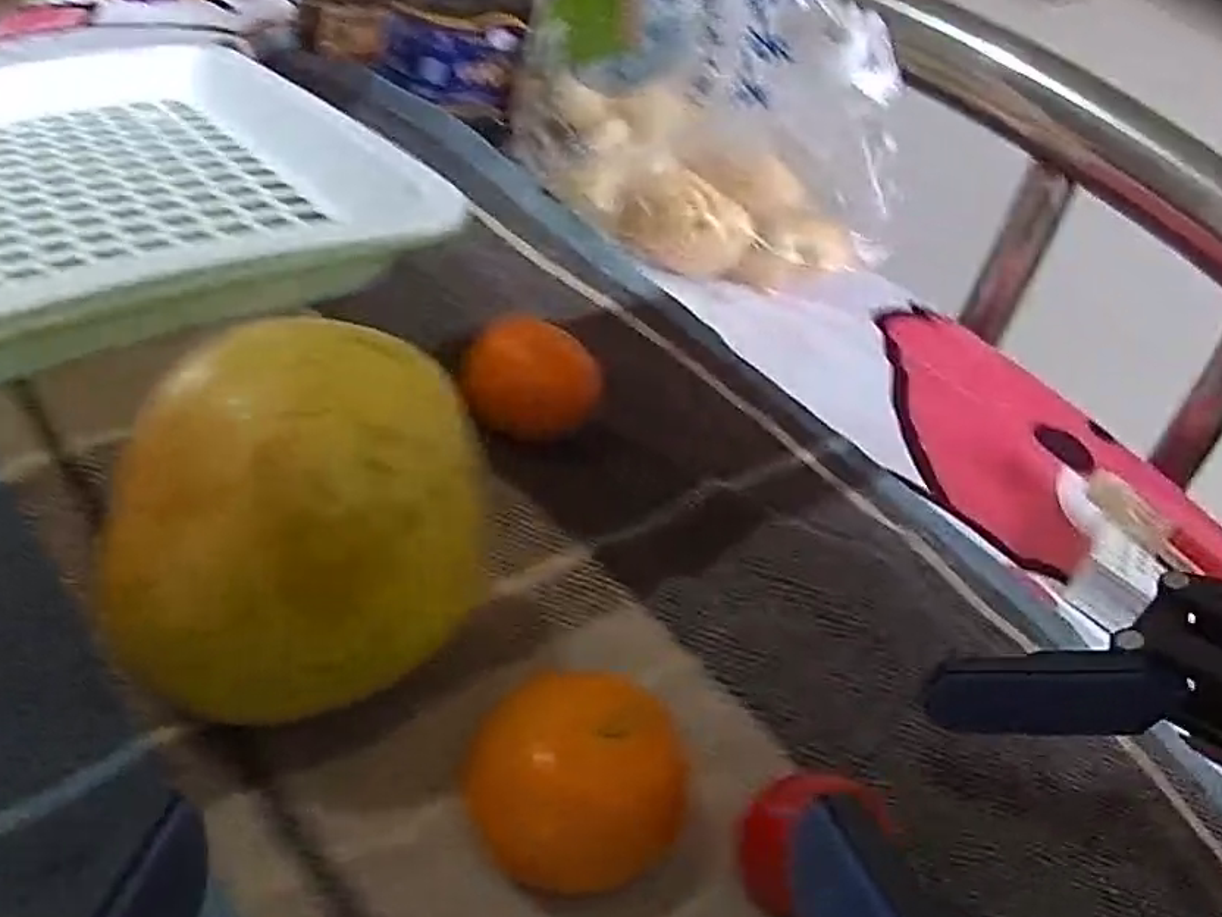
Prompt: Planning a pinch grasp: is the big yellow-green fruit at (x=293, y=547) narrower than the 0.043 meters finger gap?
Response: no

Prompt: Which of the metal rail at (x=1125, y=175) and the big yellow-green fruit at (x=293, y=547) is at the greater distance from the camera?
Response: the metal rail

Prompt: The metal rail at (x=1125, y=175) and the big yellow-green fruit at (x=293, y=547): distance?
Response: 0.445 meters

